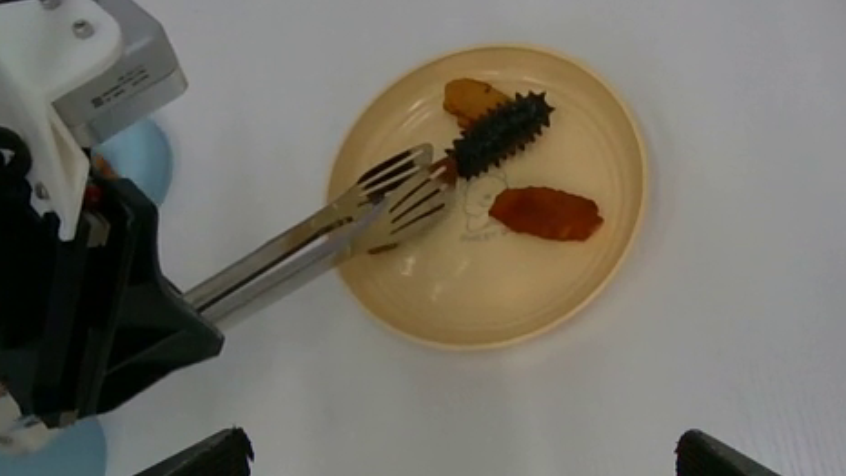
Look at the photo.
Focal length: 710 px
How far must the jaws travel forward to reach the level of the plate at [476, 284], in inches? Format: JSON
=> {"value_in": 8.9}
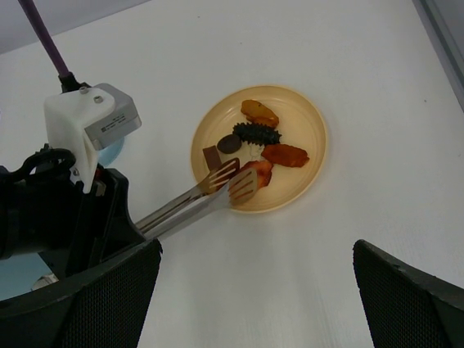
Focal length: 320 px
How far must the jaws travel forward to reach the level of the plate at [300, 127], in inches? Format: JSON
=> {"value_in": 11.9}
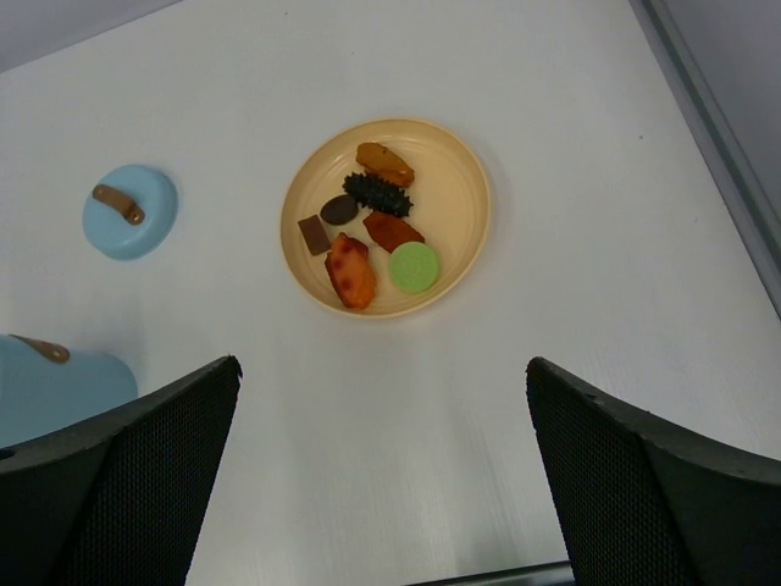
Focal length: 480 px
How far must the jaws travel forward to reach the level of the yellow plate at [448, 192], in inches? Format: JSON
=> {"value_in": 11.1}
